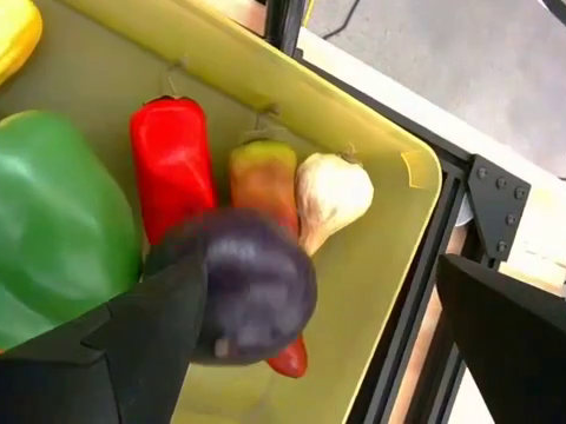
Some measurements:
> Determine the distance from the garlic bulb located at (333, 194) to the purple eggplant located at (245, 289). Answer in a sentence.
It's about 83 mm.
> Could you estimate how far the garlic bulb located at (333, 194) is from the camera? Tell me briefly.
200 mm or so.
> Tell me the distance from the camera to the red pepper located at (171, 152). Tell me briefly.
Roughly 169 mm.
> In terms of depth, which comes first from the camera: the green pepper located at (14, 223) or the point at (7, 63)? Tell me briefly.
The green pepper located at (14, 223).
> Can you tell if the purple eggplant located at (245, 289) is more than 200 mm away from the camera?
no
